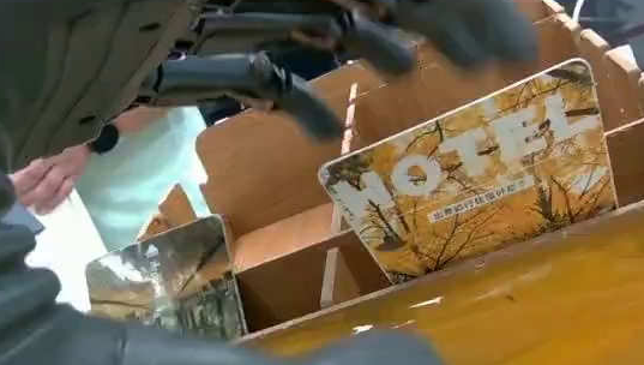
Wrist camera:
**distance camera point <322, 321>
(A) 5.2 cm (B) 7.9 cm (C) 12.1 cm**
(C)

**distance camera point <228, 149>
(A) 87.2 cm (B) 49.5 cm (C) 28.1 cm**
(C)

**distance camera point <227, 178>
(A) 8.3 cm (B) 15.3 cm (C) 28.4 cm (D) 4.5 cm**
(C)

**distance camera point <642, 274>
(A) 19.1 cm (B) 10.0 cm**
(B)

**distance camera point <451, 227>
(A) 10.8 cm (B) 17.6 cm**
(A)

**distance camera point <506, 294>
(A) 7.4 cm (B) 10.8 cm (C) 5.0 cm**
(B)

